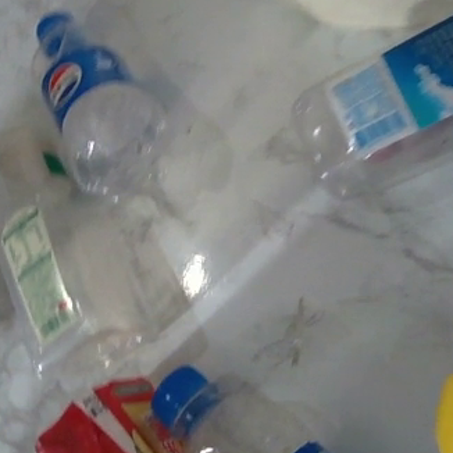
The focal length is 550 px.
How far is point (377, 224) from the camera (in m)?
0.28
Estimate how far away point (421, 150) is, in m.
0.24
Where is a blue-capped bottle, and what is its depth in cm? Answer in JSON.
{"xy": [110, 121], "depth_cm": 30.4}
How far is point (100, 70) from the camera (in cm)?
32.2
